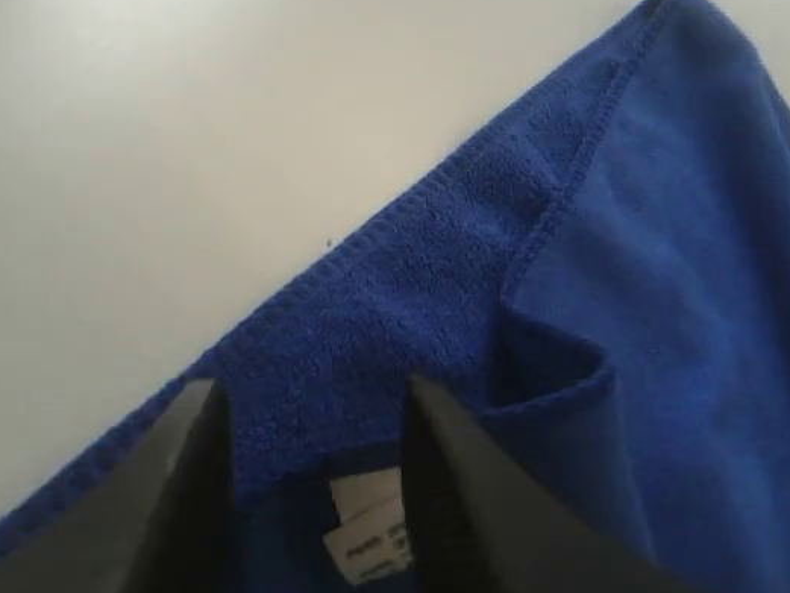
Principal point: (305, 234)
(1) What are the coordinates, in mm, of the small white tag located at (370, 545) in a camera-centered frame with axes x right, y up, z backward?
Solution: (12, -57, -139)
